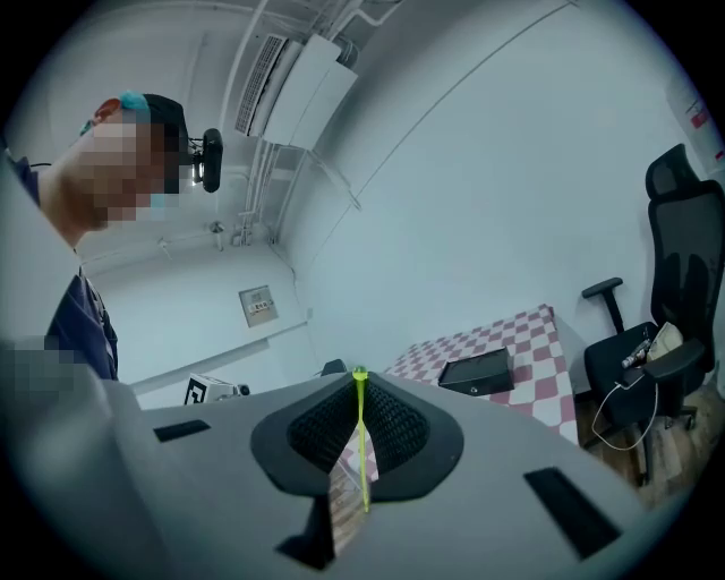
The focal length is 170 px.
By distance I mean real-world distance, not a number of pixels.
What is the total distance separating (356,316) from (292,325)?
1233 mm

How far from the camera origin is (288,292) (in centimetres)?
264.0

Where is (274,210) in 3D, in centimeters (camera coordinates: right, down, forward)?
(-134.0, -119.7, 230.9)

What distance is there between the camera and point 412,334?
1.360 metres

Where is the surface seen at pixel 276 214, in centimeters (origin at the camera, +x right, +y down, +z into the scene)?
(-134.5, -116.1, 240.1)

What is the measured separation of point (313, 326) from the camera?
2.599 metres

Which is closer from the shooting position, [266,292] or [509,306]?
[509,306]

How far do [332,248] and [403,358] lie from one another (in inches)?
52.79

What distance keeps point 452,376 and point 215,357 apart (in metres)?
2.641

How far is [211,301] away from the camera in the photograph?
76.10 inches

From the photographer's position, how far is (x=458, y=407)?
0.201 ft

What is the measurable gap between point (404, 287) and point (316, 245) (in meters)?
1.308

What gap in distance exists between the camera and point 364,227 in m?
1.473

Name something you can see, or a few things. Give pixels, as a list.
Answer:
- star stick (360, 443)

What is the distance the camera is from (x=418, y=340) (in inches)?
52.39

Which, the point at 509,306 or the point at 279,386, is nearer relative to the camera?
the point at 509,306

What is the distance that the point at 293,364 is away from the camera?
90.67 inches

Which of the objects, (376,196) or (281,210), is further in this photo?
(281,210)
